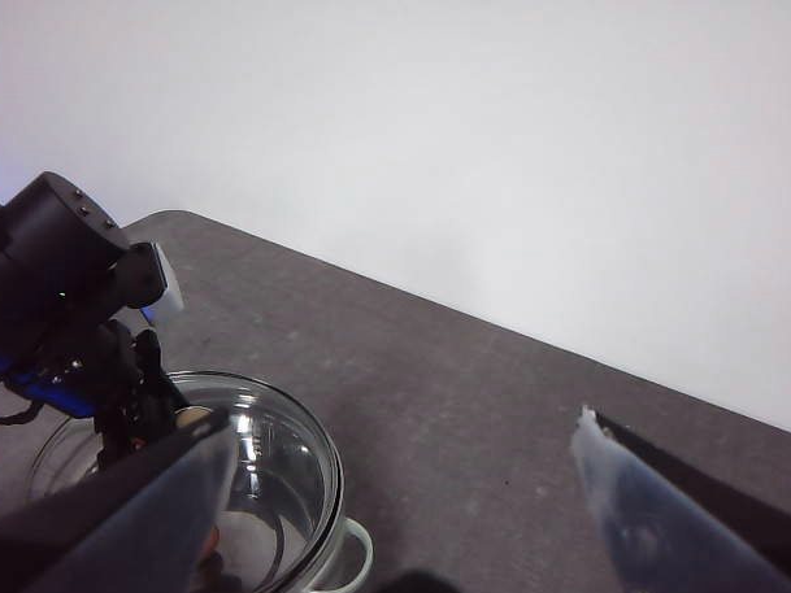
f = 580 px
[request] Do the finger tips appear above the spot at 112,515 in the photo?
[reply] Yes.
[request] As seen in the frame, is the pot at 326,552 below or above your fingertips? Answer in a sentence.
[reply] The pot at 326,552 appears below the fingertips in the frame.
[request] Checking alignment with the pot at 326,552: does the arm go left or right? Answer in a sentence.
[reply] It's left for the pot at 326,552.
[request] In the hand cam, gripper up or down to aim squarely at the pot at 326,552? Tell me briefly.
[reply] Down from the camera's view.
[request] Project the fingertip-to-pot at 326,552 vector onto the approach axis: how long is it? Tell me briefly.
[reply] Still 24.1 centimetres.
